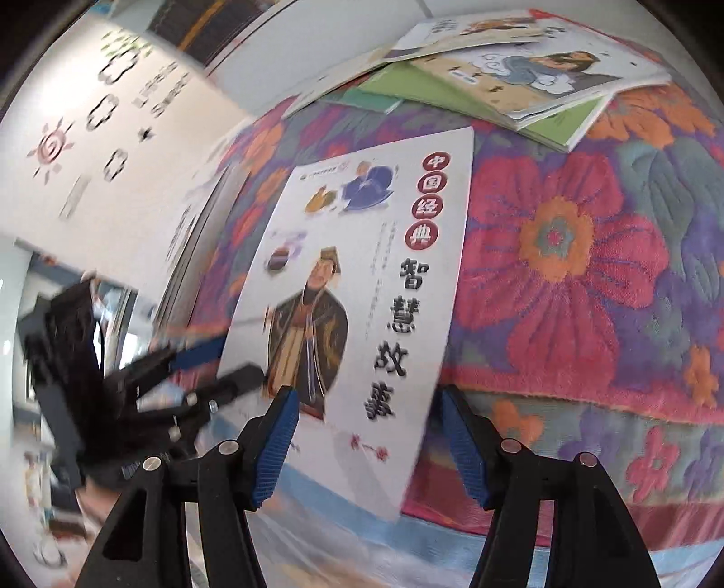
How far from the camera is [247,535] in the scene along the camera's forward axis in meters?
0.046

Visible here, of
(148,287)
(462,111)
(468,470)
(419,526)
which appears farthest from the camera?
(148,287)

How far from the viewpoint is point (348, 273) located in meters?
0.162

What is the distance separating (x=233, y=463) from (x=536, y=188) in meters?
0.176

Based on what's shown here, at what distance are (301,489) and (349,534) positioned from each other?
3.9 cm

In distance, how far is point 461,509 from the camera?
0.306 feet

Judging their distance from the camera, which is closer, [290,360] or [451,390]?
[451,390]

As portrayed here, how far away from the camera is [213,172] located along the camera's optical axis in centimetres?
47.8

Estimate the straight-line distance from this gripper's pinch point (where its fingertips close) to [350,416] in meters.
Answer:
0.016

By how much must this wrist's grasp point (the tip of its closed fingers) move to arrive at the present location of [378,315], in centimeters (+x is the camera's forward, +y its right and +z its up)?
(1.4, 0.6, 3.9)

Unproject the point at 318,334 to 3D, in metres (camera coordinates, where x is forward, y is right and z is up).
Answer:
(0.160, -0.027, -0.009)

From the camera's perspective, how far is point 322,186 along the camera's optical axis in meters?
0.203

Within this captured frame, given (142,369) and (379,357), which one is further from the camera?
(142,369)

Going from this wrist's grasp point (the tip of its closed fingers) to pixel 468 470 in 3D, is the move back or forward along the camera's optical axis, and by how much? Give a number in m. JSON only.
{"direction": "back", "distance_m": 0.054}

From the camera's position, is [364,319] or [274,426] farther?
[364,319]

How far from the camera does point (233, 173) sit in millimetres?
286

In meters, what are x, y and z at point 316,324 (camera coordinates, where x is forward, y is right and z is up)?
(0.164, -0.029, -0.002)

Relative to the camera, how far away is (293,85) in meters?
0.416

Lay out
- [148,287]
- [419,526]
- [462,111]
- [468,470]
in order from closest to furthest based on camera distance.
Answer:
1. [468,470]
2. [419,526]
3. [462,111]
4. [148,287]

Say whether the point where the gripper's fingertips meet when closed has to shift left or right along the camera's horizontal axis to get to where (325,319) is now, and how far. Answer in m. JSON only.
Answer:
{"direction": "left", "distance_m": 0.024}

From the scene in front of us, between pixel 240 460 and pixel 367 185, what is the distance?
0.580 ft

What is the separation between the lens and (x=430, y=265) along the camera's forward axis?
135mm

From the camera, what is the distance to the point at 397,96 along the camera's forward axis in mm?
186

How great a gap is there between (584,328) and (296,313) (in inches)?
6.28

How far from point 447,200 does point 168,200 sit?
170.1 cm

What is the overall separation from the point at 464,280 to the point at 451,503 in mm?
102

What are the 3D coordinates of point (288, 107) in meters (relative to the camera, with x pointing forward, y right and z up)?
(0.342, -0.124, 0.343)
